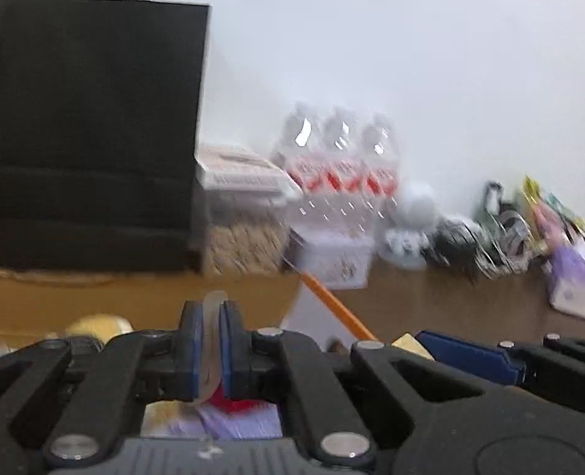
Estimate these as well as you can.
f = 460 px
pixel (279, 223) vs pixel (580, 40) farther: Pixel (580, 40)
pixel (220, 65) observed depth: 23.6 in
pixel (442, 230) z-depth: 29.9 in
